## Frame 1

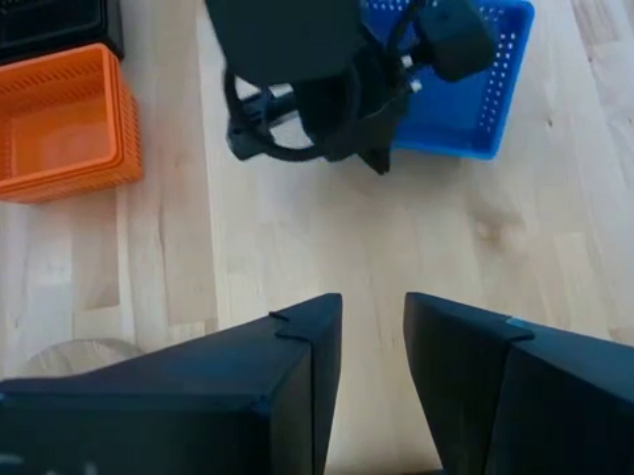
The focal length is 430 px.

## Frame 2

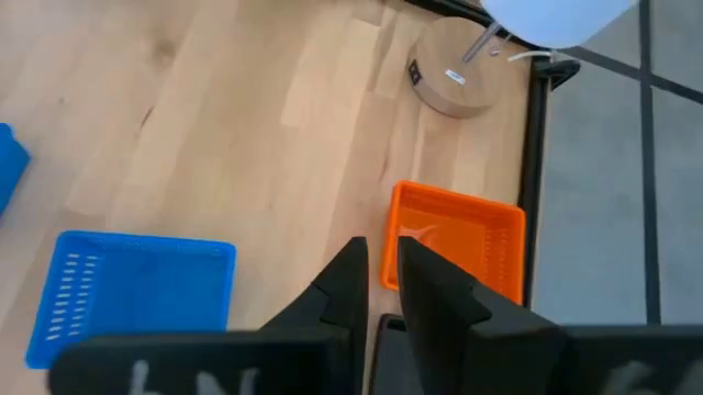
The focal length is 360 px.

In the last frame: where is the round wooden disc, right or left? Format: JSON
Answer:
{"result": "right"}
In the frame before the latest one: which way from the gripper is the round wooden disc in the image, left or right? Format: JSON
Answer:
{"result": "left"}
